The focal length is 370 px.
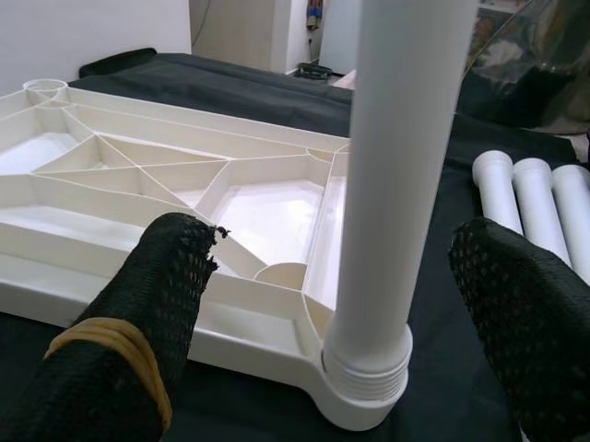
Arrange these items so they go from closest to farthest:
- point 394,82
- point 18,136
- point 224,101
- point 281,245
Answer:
1. point 394,82
2. point 281,245
3. point 18,136
4. point 224,101

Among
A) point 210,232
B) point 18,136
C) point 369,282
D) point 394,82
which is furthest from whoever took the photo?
point 18,136

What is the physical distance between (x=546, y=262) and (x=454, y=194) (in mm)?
429

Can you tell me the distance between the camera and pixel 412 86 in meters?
0.126

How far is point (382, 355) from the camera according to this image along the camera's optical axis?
19.7 cm

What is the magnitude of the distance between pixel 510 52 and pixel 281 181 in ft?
1.669

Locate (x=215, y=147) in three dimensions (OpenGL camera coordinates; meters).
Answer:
(-0.110, 0.089, -0.477)

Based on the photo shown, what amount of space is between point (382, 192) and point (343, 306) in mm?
69

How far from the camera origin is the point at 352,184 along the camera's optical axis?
0.154 meters

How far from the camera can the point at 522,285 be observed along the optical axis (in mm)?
72

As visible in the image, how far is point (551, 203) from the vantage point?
42.3cm

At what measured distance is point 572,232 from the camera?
0.386 m

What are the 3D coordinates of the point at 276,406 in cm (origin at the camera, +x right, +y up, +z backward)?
(-1.6, -12.0, -23.3)

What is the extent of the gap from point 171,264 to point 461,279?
69 mm

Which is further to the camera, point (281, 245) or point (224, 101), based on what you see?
point (224, 101)

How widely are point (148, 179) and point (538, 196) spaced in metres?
0.430

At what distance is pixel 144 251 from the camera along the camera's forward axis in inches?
3.02

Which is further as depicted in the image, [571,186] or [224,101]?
[224,101]

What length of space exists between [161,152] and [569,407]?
0.424 metres

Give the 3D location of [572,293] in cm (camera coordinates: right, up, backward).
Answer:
(4.8, -1.3, -6.5)

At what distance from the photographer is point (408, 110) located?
0.130 metres

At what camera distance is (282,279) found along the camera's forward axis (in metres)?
0.268

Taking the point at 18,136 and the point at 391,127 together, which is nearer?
the point at 391,127
